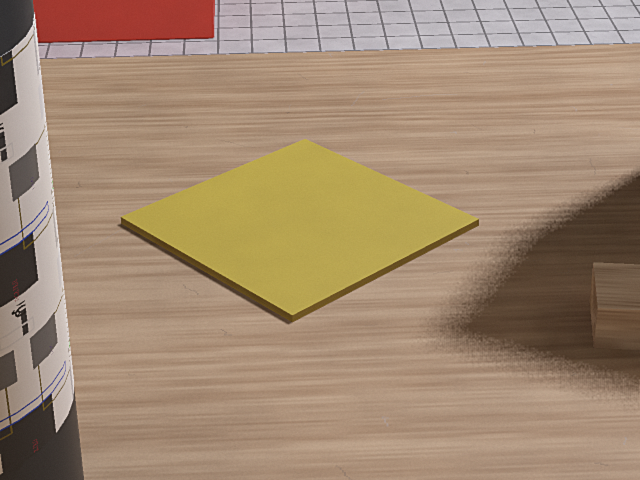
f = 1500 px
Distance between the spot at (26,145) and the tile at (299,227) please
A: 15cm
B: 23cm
B
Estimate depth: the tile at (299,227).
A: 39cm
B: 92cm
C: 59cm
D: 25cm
C
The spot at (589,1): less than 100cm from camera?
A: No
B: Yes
A
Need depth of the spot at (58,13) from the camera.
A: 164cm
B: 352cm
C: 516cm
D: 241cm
D
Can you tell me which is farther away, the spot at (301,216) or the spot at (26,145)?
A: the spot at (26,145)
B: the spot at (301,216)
B
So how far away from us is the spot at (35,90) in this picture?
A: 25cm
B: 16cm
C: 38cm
C
